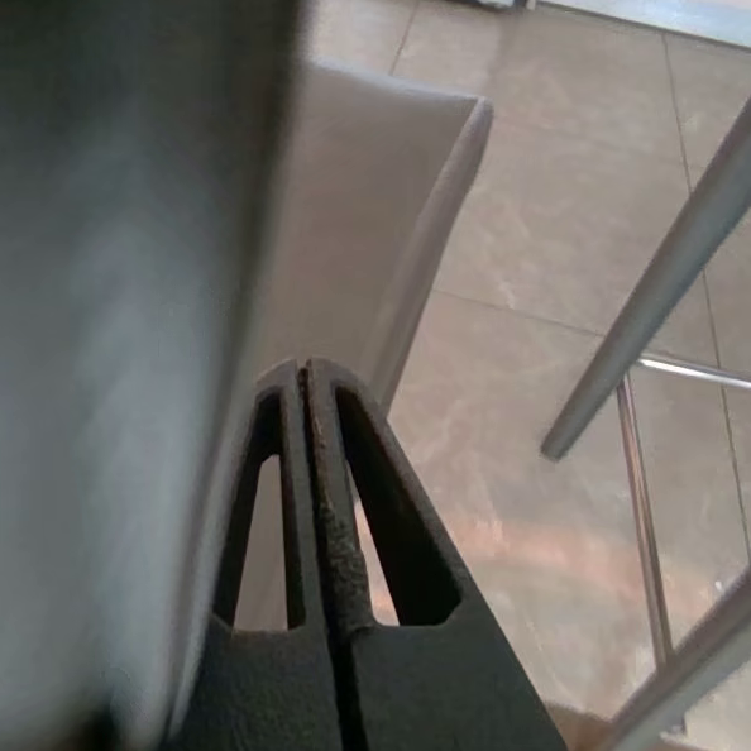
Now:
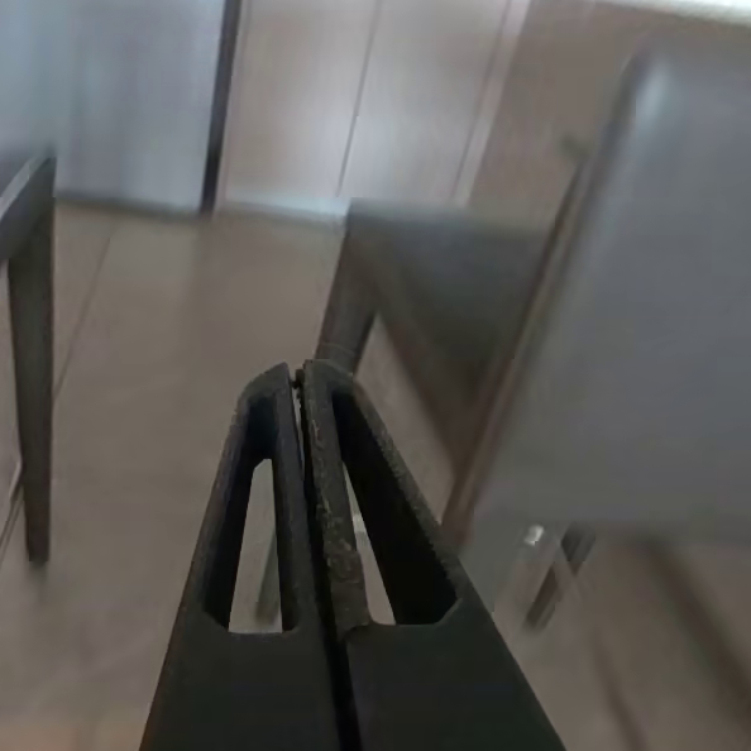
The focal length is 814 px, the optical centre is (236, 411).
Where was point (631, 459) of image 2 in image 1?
out of view
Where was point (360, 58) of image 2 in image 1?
out of view
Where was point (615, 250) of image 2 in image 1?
out of view
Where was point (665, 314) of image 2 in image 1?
out of view
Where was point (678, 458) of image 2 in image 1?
out of view
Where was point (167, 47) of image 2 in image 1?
out of view
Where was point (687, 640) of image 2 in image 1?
out of view
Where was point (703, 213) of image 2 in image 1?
out of view
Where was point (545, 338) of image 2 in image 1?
out of view
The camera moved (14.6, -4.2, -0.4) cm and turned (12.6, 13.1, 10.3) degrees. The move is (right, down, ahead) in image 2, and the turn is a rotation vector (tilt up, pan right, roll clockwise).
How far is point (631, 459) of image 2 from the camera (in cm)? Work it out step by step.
Same point in image 1: out of view, so can't triangulate
Estimated depth ≈ 45.4 cm
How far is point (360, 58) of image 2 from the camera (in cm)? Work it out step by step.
Same point in image 1: out of view, so can't triangulate
Estimated depth ≈ 213.7 cm
